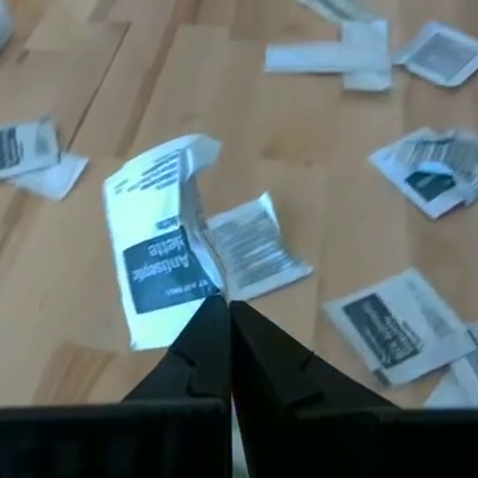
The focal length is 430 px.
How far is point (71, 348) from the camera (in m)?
0.223
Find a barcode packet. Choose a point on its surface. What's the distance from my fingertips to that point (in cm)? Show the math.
Where the fingertips would meet: pixel (233, 318), depth ≈ 11.0 cm
Barcode packet: pixel (397, 323), depth ≈ 21.1 cm
Forward = object depth - fingertip depth = 21.1 - 11.0 = 10.1 cm
Right of the fingertips ≈ 9.0 cm
Down from the fingertips ≈ 2.1 cm
Straight-line distance = √(forward² + right² + down²) = √(10.1² + 9.0² + 2.1²) = 13.7 cm
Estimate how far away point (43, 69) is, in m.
0.350
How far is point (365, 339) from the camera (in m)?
0.208
